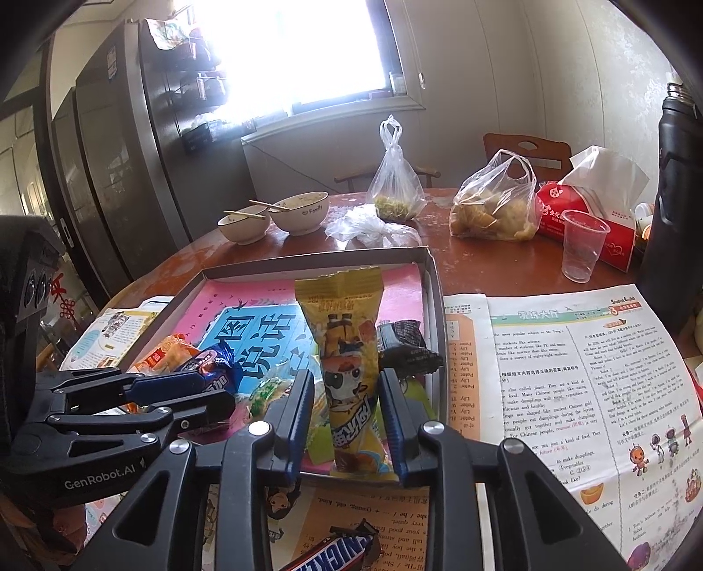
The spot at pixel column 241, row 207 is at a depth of 117.9 centimetres.
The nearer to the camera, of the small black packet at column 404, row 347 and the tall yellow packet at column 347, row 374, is the tall yellow packet.
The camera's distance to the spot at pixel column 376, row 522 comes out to 11.5 centimetres.
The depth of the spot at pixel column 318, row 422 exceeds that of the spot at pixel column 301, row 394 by 4.9 centimetres.
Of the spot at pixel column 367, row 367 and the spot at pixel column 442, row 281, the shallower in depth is the spot at pixel column 367, row 367.
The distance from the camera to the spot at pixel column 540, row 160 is 80.5 centimetres.
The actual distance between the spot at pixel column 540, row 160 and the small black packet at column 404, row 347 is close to 120.6 centimetres.
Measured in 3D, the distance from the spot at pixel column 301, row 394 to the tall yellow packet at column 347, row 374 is 1.9 centimetres.
